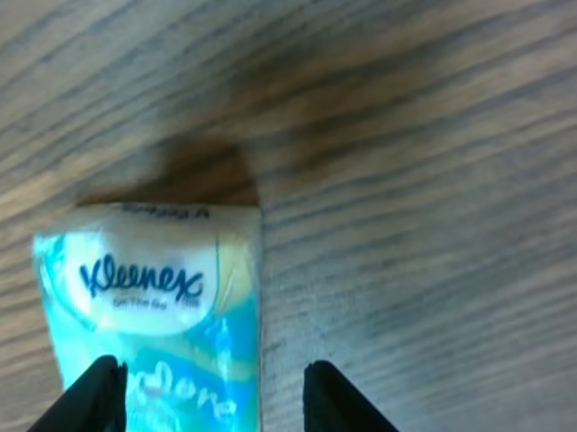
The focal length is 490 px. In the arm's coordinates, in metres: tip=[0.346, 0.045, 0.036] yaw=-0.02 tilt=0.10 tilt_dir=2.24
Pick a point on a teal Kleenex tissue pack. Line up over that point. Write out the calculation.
Teal Kleenex tissue pack: pixel (148, 267)
Going straight down, the gripper lands at: (230, 347)
Gap right in the picture ≈ -0.018 m
Gap up in the picture ≈ 0.017 m
Picture right, in the arm's axes = (cos(yaw), sin(yaw)) = (cos(-0.02), sin(-0.02)) = (1.000, -0.020)
Picture up, in the arm's axes = (-sin(yaw), cos(yaw)) = (0.020, 1.000)
Move = gap right · picture right + gap up · picture up = -0.018 · (1.000, -0.020) + 0.017 · (0.020, 1.000) = (-0.018, 0.017) m
Goal = tip + move = (0.346, 0.045) + (-0.018, 0.017) = (0.328, 0.062) m
Distance to move = √((-0.018)² + 0.017²) = 0.025 m
Lined up already (within 0.02 m)? 0.025 ≥ 0.02, so no
